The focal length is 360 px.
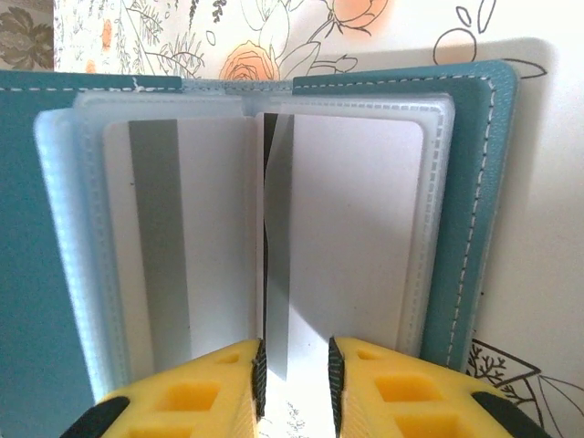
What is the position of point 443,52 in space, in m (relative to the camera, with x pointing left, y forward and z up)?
(-0.033, 0.079, 0.037)

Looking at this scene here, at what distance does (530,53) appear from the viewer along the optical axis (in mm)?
67

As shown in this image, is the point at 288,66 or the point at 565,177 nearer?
the point at 565,177

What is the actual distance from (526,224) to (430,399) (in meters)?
0.039

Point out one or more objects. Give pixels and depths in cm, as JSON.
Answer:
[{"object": "open card holder", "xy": [474, 201], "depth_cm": 7.1}]

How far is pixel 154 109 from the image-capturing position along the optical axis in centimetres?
6.8

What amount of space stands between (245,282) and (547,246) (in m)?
0.070

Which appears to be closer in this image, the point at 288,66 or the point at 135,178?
the point at 135,178

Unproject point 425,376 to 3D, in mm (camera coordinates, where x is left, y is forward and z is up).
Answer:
(-26, 69, -31)

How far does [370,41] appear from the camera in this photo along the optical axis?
0.092 m

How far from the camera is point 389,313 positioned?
0.252 feet

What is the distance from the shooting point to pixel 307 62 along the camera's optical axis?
110mm

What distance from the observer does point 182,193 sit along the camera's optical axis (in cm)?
7.6

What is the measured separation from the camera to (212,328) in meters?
0.089

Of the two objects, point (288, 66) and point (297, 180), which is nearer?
point (297, 180)

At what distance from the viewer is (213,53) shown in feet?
0.485

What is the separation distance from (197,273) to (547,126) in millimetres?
78

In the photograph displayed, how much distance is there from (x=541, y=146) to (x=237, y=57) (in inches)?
4.25
